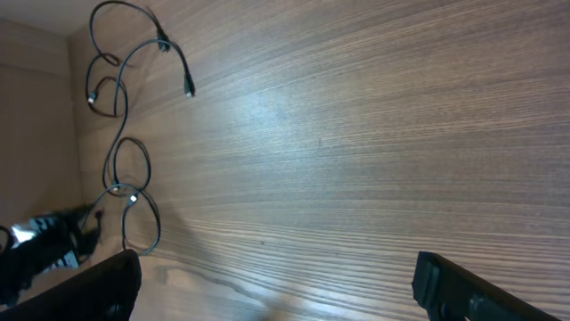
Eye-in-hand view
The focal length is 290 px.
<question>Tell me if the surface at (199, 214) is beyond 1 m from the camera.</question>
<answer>No</answer>
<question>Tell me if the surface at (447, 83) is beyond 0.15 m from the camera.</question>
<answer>Yes</answer>
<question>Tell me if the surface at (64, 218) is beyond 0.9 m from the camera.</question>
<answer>No</answer>
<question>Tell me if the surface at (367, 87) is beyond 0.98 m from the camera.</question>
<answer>No</answer>
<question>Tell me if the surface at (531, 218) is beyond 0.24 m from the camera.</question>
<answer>Yes</answer>
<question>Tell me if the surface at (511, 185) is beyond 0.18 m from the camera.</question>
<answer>Yes</answer>
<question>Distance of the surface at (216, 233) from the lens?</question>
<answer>Close to 0.551 m.</answer>
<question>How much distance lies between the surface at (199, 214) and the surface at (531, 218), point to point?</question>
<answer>Just about 0.508 m.</answer>
